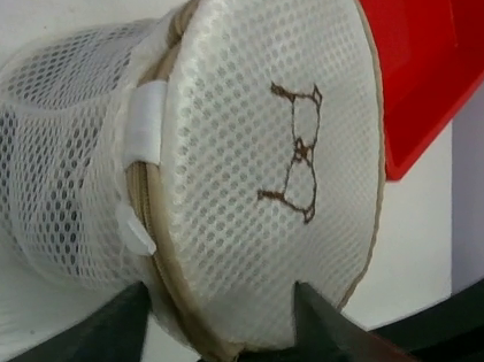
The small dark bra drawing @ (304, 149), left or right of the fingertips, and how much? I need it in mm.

28 right

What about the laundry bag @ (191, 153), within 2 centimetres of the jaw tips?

no

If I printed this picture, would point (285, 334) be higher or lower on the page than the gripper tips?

lower

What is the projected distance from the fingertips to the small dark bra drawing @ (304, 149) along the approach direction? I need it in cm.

5.0

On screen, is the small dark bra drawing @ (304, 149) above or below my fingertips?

above

